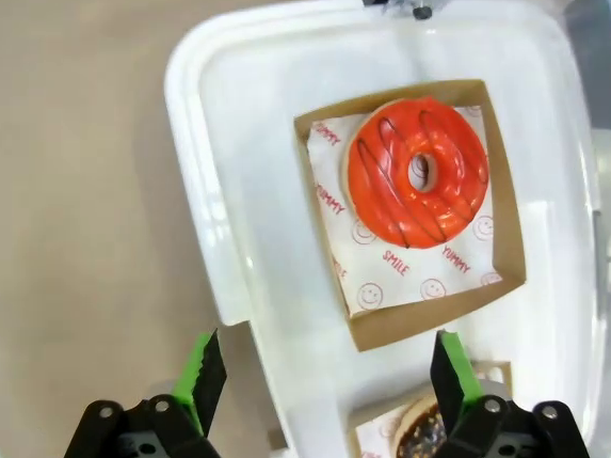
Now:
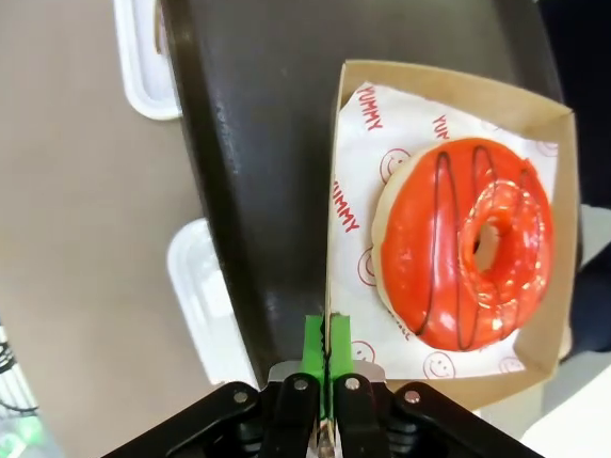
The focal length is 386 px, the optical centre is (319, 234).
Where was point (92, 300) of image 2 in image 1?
[35, 167]
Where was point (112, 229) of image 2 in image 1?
[87, 48]
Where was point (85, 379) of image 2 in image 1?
[14, 311]
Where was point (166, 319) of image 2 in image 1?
[151, 202]
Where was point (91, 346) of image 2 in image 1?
[25, 250]
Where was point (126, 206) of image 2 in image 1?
[115, 15]
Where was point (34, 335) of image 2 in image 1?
out of view
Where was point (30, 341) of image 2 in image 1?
out of view
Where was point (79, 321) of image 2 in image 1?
[12, 206]
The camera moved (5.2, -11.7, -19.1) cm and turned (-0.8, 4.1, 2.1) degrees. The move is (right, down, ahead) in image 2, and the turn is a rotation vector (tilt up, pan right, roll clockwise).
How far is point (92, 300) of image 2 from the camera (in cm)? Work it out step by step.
In image 1: (35, 167)
Lens distortion: too large to triangulate
Depth ≈ 38.6 cm
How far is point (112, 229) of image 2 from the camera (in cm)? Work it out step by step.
In image 1: (87, 48)
Lens distortion: too large to triangulate
Depth ≈ 38.4 cm
